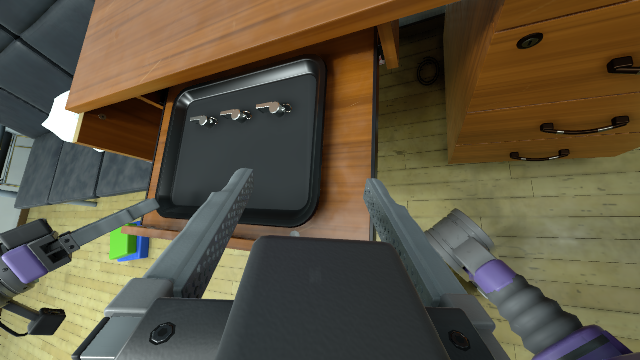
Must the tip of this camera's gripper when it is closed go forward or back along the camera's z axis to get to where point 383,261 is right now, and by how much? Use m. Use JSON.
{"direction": "back", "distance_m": 0.123}

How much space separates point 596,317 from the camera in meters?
0.633

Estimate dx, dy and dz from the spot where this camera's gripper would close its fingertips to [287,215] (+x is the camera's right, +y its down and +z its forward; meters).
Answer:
(-0.038, 0.047, 0.155)

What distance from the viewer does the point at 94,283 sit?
1.664 meters

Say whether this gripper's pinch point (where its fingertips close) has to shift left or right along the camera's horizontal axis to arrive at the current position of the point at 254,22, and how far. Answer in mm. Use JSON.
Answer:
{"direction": "left", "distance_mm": 77}

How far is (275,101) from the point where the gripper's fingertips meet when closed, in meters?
0.240

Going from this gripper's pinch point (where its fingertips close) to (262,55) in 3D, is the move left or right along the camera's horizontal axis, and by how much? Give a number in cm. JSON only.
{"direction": "left", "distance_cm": 6.8}

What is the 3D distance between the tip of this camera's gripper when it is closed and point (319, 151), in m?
0.148

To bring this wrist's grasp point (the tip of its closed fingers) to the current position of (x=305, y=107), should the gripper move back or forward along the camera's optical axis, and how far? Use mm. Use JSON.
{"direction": "forward", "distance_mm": 189}

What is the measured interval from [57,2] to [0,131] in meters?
1.369

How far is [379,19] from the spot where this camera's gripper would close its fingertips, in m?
0.196

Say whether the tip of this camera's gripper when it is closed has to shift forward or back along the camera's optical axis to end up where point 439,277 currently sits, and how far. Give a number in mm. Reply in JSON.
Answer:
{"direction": "back", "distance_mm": 83}

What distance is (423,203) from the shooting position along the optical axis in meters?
0.867

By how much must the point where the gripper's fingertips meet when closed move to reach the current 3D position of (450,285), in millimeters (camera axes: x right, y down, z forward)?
(54, 35, -86)

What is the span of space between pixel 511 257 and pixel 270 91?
0.867 m

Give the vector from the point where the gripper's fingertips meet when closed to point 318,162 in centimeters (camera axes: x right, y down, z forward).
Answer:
(0.5, -2.6, 14.0)

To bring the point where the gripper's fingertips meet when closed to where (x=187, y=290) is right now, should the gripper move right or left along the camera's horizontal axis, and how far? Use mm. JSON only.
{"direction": "left", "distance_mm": 35}

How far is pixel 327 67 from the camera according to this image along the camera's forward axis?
0.358m

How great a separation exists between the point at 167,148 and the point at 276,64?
27.7cm

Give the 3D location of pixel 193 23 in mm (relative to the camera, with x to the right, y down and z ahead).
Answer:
(-195, -242, 356)
